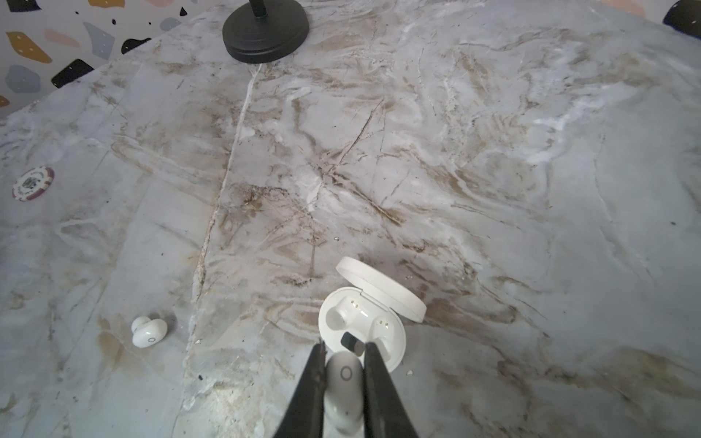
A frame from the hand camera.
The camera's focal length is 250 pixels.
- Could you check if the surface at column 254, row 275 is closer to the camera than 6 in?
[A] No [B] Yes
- [A]
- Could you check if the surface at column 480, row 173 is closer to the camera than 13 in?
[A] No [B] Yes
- [B]
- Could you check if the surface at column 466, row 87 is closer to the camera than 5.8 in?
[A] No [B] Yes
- [A]
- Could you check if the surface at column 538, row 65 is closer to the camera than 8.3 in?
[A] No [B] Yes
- [A]
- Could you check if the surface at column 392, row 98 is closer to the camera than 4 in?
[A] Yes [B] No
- [B]
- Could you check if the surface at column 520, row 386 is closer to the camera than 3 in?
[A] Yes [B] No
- [B]
